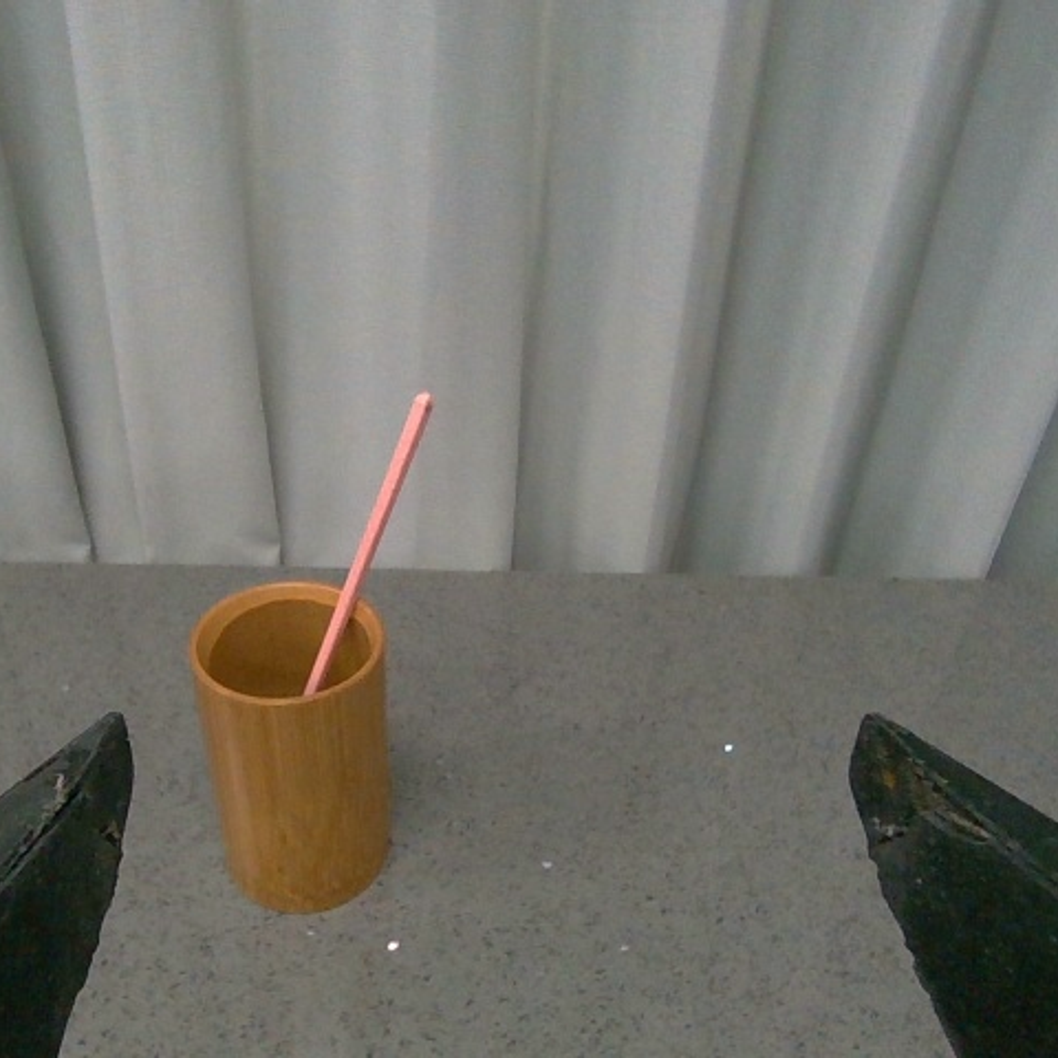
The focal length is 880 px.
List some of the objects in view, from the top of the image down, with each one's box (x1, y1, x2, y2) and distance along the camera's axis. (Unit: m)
pink straw: [304, 392, 434, 694], 0.368 m
brown cup: [190, 582, 390, 913], 0.357 m

